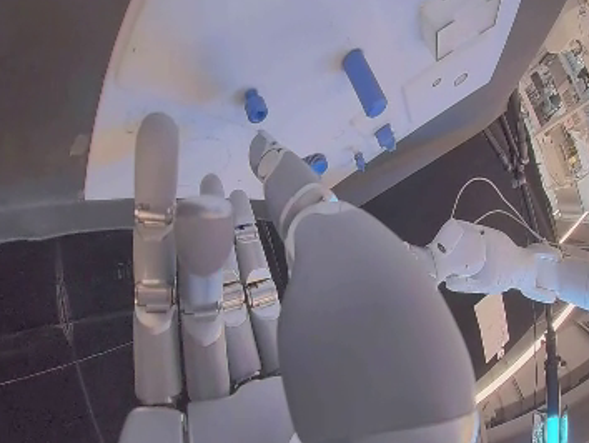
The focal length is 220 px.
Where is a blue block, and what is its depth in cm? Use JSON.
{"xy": [373, 100], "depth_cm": 13.2}
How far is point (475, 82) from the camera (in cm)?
25.6
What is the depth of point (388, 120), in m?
0.278
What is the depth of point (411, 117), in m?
0.292
